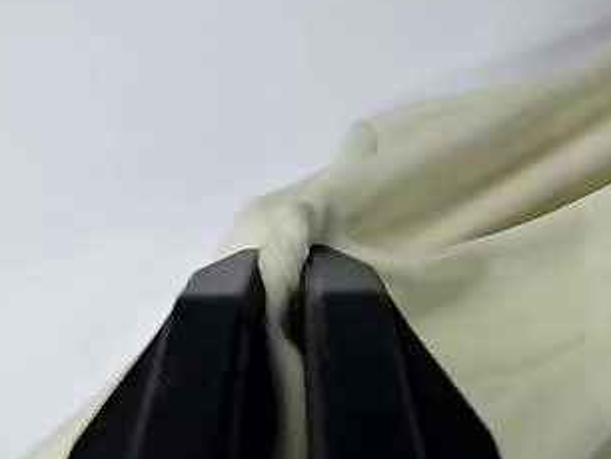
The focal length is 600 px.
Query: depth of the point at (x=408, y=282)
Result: 116 mm
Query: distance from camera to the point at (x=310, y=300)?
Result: 76 mm
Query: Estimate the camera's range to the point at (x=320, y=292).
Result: 75 mm
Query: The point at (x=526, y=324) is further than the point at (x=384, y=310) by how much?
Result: 46 mm
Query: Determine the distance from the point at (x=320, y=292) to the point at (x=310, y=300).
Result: 2 mm
